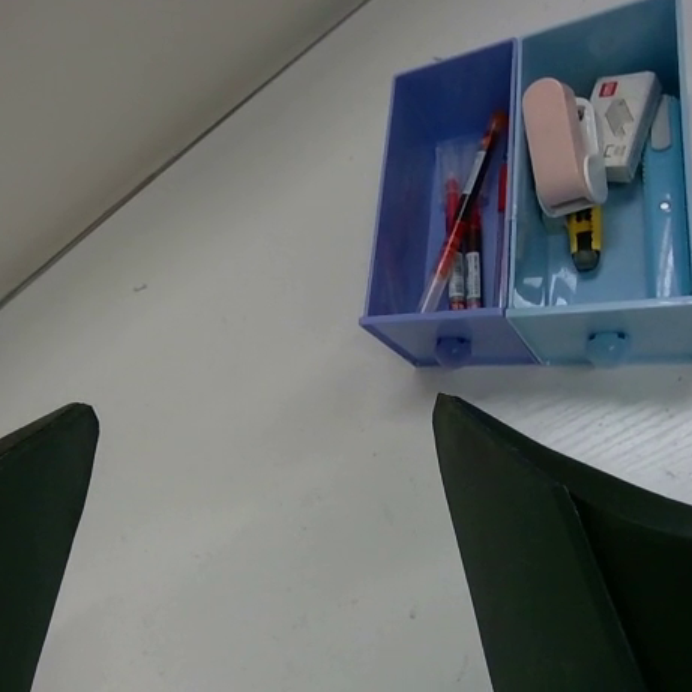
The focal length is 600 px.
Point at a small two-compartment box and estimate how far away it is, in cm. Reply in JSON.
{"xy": [547, 312], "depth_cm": 25.7}
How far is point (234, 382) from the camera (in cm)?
44.6
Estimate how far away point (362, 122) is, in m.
0.472
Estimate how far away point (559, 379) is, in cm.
31.8
